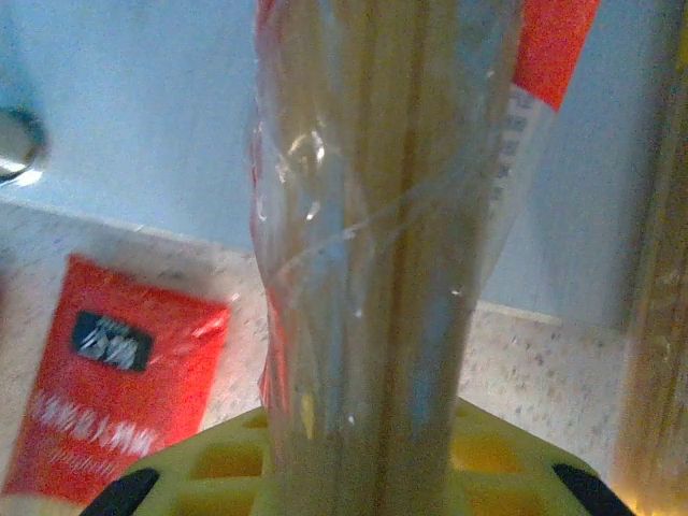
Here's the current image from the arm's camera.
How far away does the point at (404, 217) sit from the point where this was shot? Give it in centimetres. about 6.0 cm
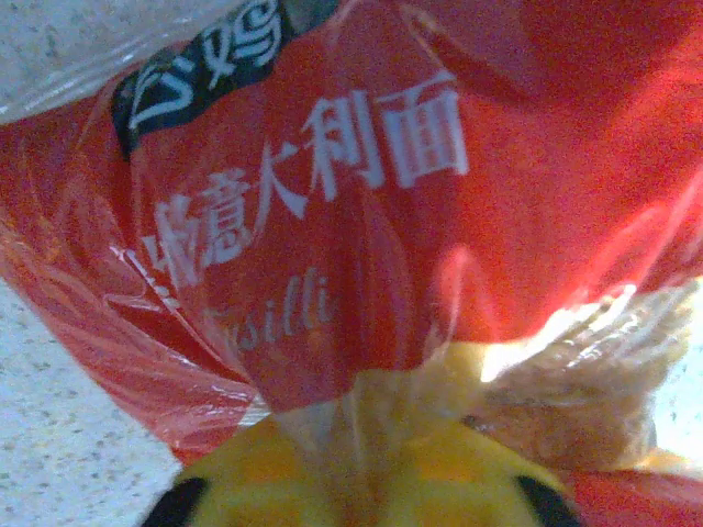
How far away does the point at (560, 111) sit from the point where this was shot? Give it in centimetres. about 7.6 cm
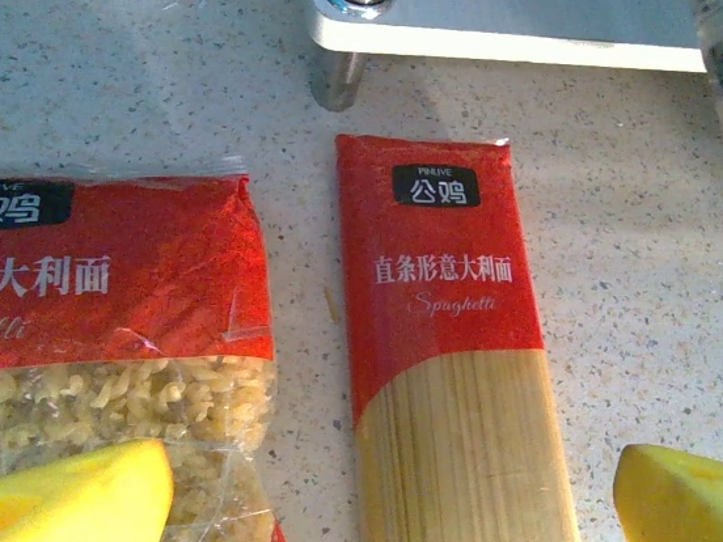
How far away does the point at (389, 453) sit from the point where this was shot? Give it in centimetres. about 18.9 cm
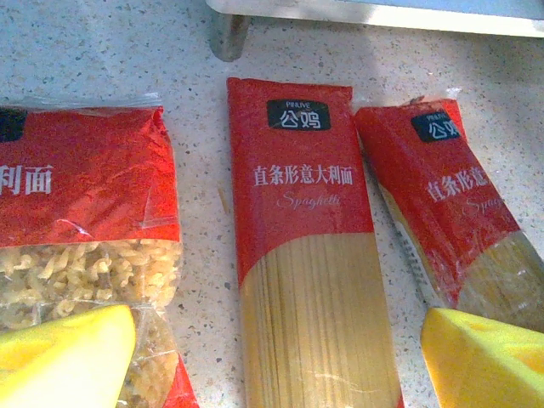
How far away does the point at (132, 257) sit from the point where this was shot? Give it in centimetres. about 14.7 cm
